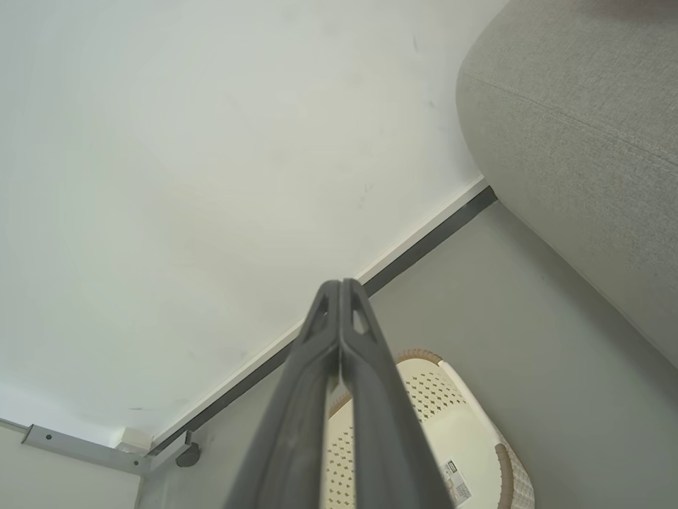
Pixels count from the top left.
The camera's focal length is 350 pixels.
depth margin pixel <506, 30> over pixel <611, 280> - 7.7 cm
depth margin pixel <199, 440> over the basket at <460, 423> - 45.8 cm
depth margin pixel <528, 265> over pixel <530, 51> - 24.7 cm
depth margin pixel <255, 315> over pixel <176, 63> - 29.0 cm
